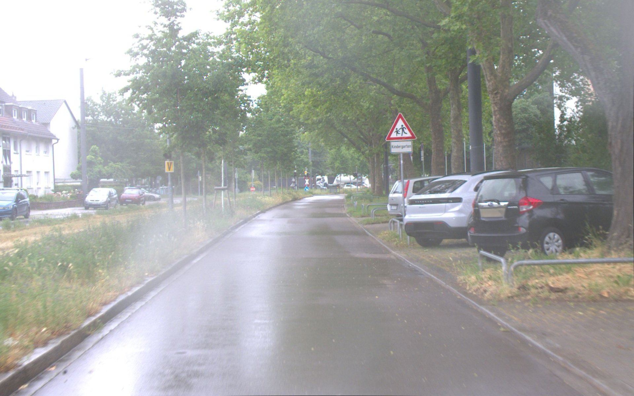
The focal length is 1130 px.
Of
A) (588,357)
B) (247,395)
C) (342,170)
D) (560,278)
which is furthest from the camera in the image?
(342,170)

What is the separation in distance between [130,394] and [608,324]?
5182mm

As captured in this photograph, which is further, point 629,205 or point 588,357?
point 629,205

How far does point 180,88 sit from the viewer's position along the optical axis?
3147 cm

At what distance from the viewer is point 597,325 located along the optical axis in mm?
11373

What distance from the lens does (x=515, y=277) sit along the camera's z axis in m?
14.1

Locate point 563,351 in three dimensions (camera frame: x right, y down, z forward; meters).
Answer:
(2.20, 1.39, 10.02)

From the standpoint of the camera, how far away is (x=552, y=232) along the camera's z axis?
18.8m

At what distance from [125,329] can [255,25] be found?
3563 centimetres

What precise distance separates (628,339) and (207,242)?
674 inches

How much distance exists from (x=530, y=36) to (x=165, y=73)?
1229 centimetres

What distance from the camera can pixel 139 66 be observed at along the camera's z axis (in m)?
31.7

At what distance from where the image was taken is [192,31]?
104 ft

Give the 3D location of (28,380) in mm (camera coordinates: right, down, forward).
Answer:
(-2182, 1418, 8629)

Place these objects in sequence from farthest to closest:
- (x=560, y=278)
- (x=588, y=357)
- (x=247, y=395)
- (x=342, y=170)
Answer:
(x=342, y=170) > (x=560, y=278) > (x=588, y=357) > (x=247, y=395)

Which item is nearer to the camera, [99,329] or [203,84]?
[99,329]

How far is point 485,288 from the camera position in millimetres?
15032

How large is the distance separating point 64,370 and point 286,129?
6505 cm

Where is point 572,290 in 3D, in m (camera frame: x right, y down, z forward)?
(3.13, 1.16, 13.73)

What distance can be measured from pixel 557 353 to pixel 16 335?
479 centimetres

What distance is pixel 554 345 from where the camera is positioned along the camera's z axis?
1023cm

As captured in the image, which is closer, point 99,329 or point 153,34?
point 99,329

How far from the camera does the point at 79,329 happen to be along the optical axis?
1100cm
